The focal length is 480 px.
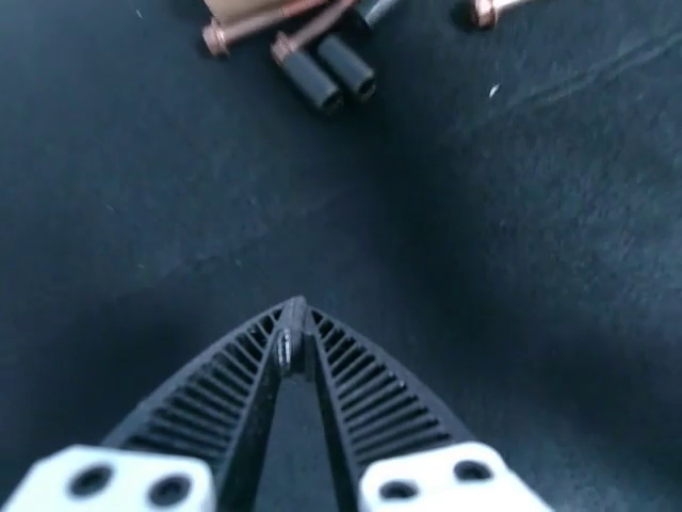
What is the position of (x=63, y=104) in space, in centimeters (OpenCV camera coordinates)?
(-15.4, -8.3, 28.0)

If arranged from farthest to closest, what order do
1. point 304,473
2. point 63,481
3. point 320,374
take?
point 304,473, point 320,374, point 63,481

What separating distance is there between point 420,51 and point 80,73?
0.194 metres

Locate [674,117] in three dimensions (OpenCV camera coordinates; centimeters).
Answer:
(16.5, -6.3, 23.3)

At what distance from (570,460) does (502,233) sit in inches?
4.00

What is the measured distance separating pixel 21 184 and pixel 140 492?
0.259 meters

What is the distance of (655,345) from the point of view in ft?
0.693

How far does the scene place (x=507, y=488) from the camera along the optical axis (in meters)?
0.071

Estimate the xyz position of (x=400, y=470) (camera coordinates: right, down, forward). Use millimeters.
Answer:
(11, 34, 74)

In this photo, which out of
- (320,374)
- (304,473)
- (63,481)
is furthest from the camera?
(304,473)

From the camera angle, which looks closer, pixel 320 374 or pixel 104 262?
pixel 320 374

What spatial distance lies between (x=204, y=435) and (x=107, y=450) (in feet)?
0.052

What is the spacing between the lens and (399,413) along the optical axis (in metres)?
0.089

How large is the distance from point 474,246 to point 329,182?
0.078 metres

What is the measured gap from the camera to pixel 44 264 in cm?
25.8

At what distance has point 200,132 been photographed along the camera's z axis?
26.5 centimetres

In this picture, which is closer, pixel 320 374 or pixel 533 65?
pixel 320 374

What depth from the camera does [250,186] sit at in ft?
0.831

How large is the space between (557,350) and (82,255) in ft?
0.782

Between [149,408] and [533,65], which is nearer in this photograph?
[149,408]

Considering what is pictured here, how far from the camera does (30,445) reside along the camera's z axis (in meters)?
0.236

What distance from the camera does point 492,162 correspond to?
0.239 m

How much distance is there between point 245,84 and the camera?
26.7cm
